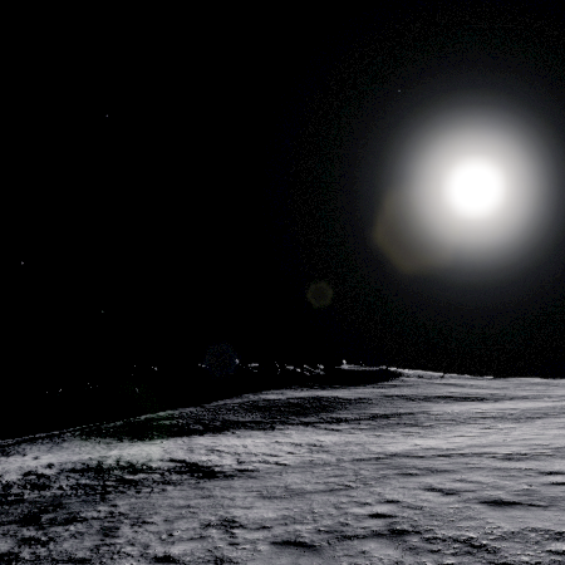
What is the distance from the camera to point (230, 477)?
1475cm

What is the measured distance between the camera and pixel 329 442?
22.4 meters

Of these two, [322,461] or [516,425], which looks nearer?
[322,461]

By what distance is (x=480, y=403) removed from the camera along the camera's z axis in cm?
3905

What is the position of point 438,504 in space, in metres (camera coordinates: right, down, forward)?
(3.17, 4.59, 7.73)

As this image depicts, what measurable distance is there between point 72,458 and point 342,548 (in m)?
24.8

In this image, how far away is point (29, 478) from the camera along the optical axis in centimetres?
1971

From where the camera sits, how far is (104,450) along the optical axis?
28450 mm

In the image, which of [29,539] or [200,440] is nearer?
[29,539]

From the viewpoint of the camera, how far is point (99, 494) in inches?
582

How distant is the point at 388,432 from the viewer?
24.6 metres

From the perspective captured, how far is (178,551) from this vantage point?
702cm

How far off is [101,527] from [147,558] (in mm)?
3842

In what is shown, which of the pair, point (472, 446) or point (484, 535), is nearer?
point (484, 535)

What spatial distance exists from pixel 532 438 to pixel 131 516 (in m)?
15.0

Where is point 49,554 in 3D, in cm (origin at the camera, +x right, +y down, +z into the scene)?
(-516, 611, 820)

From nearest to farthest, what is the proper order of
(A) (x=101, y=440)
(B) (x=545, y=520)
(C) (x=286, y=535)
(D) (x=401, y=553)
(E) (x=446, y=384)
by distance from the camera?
(D) (x=401, y=553), (B) (x=545, y=520), (C) (x=286, y=535), (A) (x=101, y=440), (E) (x=446, y=384)

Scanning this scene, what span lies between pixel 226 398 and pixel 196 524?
51.6 m

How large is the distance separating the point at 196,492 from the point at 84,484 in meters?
8.32

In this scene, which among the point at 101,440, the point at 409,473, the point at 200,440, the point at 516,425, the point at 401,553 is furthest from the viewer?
the point at 101,440

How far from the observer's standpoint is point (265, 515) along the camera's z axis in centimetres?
860

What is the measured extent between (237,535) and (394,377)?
247 feet

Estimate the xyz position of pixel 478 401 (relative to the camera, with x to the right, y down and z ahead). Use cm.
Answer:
(2075, 1309, 4152)
